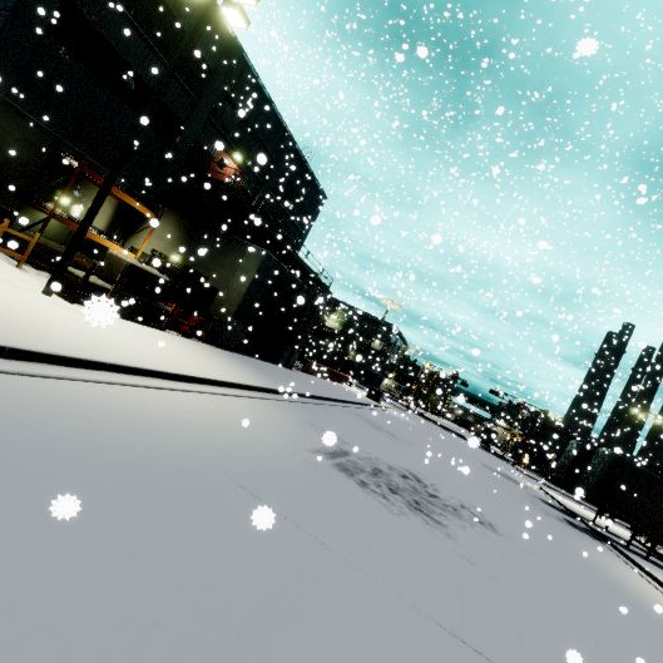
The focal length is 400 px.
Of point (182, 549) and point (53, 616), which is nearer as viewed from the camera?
point (53, 616)

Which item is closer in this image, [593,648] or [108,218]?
[593,648]

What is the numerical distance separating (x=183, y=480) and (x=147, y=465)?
1.56 feet

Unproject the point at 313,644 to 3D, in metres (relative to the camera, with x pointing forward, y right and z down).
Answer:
(3.39, -0.15, 2.64)

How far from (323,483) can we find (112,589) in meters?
5.10

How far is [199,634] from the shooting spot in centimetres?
293

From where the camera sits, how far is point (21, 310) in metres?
8.03

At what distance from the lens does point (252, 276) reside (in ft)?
59.7

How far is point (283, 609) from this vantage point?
3641 millimetres

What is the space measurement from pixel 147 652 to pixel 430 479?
1257 centimetres

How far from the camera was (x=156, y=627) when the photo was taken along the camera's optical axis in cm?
280

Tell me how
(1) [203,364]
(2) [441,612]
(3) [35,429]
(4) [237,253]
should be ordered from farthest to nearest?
(4) [237,253] > (1) [203,364] > (2) [441,612] > (3) [35,429]

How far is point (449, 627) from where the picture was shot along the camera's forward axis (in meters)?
4.77

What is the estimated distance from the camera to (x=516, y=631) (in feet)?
18.3

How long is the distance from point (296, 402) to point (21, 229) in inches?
506

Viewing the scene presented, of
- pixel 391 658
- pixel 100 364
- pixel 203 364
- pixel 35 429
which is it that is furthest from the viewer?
pixel 203 364

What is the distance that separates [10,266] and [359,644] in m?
14.0

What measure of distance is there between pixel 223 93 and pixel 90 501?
24.5 meters

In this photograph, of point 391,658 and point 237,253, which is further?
point 237,253

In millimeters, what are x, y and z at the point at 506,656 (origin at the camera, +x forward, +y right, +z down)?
(4765, 2087, 3862)

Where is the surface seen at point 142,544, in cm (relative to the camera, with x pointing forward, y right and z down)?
(355, -167, 188)

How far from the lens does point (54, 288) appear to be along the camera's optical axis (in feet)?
19.0

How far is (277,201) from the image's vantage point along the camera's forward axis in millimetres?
31310
